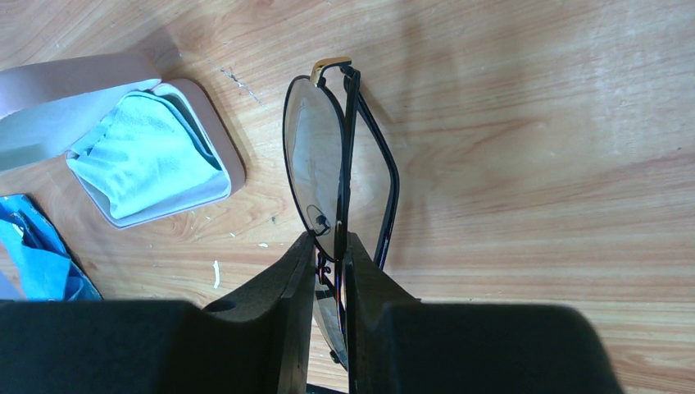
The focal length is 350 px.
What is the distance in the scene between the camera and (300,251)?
119mm

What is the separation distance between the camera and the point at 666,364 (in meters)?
0.14

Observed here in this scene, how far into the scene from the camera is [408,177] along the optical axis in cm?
15.8

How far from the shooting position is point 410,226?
170 mm

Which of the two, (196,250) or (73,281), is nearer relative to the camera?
(196,250)

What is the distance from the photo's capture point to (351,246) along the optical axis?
12.4 cm

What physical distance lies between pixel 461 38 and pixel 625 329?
0.14 m

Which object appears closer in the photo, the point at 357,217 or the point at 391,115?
the point at 391,115

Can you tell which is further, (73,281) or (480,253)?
(73,281)

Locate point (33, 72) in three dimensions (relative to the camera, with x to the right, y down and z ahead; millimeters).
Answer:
(-113, -44, 127)

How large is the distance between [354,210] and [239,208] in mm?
82

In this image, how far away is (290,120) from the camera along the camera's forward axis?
13.4 cm

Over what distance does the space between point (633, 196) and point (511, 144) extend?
44 mm

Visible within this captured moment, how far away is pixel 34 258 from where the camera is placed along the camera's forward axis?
1.264 ft

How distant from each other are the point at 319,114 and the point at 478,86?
0.193ft

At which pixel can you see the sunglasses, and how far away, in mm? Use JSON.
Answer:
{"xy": [315, 164], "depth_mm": 135}

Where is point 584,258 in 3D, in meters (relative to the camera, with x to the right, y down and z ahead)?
(0.096, 0.025, 0.140)

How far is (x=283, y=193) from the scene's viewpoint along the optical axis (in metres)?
0.20
